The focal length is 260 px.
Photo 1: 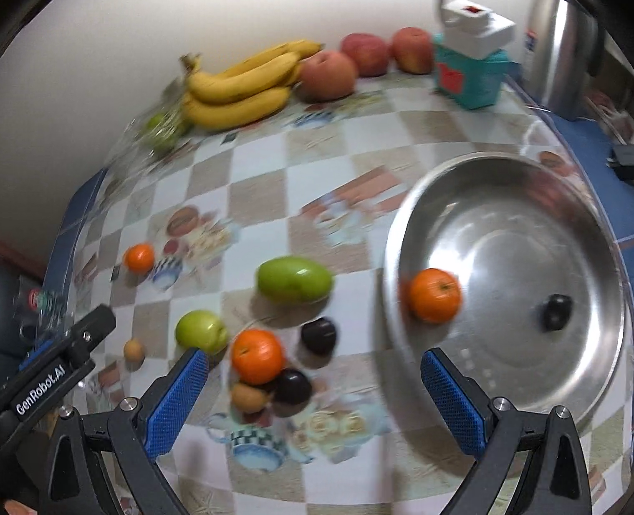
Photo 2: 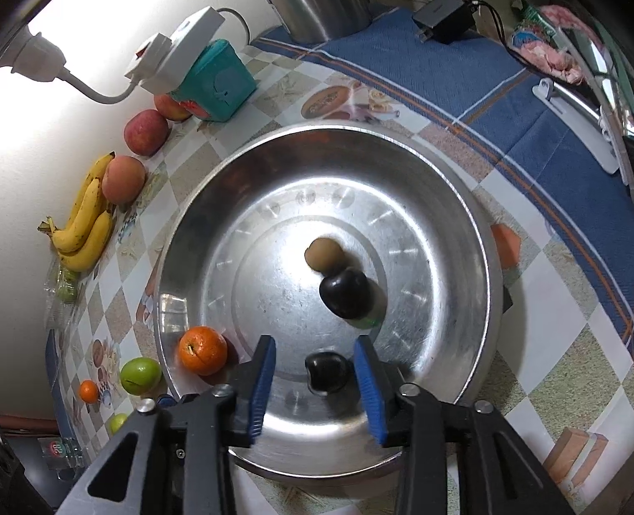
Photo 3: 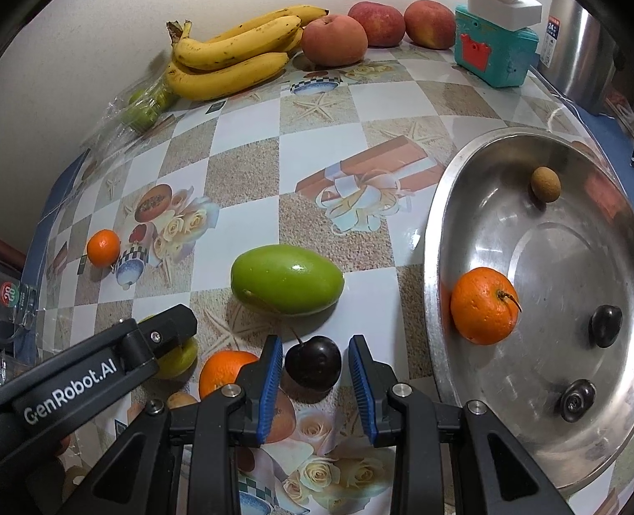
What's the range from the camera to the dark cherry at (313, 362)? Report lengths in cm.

About 10.8 centimetres

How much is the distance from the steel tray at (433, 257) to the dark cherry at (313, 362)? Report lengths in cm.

About 7.0 centimetres

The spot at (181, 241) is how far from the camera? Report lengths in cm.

About 17.4 centimetres

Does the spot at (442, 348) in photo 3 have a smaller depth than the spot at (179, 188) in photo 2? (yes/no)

Yes

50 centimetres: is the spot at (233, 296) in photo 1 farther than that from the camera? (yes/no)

No

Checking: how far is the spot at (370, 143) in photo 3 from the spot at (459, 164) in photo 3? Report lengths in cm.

About 7.3 centimetres

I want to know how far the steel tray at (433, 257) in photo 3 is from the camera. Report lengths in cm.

About 10.1 centimetres

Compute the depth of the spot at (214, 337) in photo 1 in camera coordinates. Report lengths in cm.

About 17.1 centimetres

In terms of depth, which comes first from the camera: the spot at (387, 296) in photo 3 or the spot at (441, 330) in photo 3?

The spot at (441, 330) in photo 3

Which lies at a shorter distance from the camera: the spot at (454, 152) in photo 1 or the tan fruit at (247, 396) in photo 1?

The tan fruit at (247, 396) in photo 1

